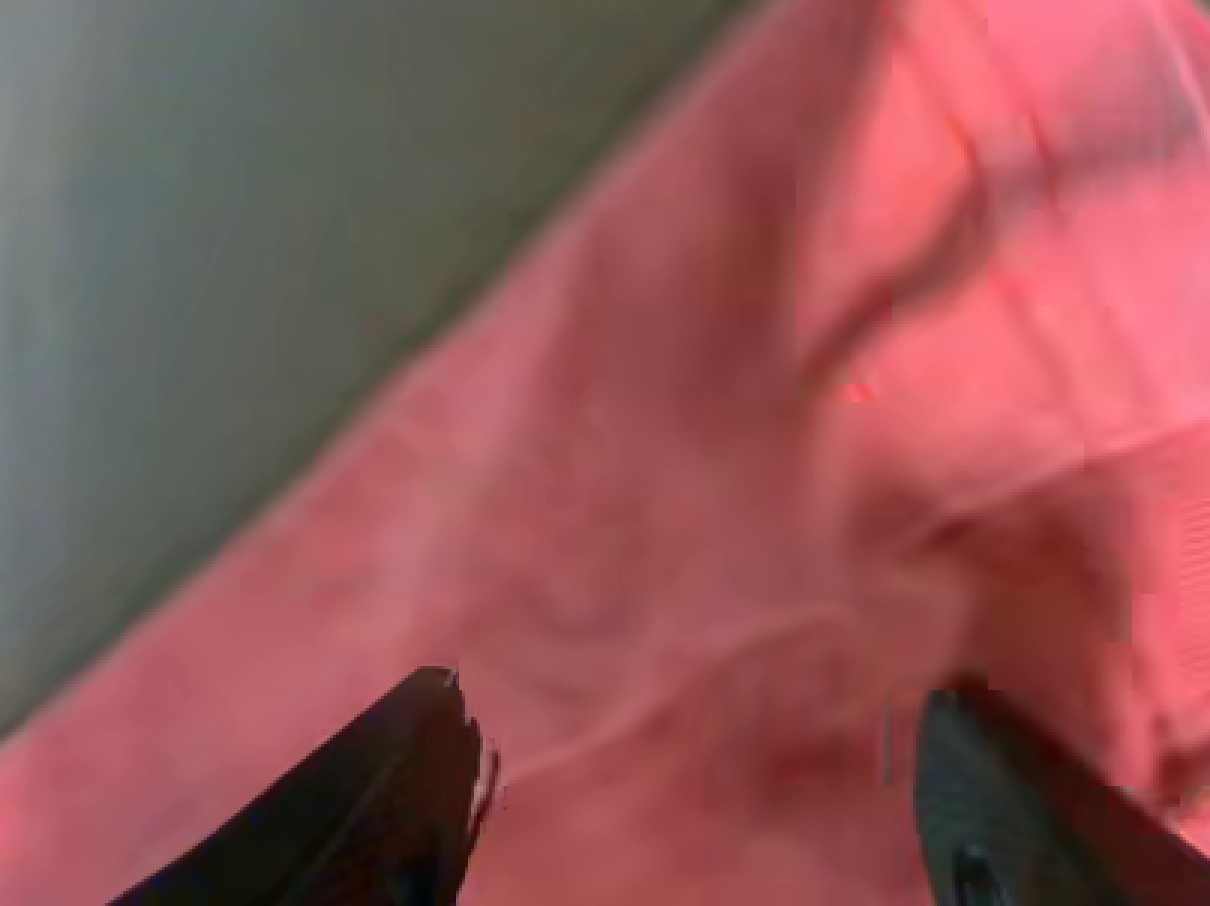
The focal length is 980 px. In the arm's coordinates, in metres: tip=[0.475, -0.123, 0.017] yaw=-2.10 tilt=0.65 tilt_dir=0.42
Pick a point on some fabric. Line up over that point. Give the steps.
Fabric: at (977, 379)
Where the gripper would land: (789, 651)
Offset right in the picture ≈ 0.022 m
Offset up in the picture ≈ 0.033 m
Picture right, in the arm's axes = (cos(yaw), sin(yaw)) = (cos(-2.10), sin(-2.10)) = (-0.505, -0.863)
Picture up, in the arm's axes = (-sin(yaw), cos(yaw)) = (0.863, -0.505)
Move = offset right × picture right + offset up × picture up = 0.022 × (-0.505, -0.863) + 0.033 × (0.863, -0.505) = (0.017, -0.036) m
Target = tip + move = (0.475, -0.123) + (0.017, -0.036) = (0.492, -0.159) m
Distance to move = √(0.017² + (-0.036)²) = 0.040 m
Already lined up (within 0.02 m)? 0.040 ≥ 0.02, so no
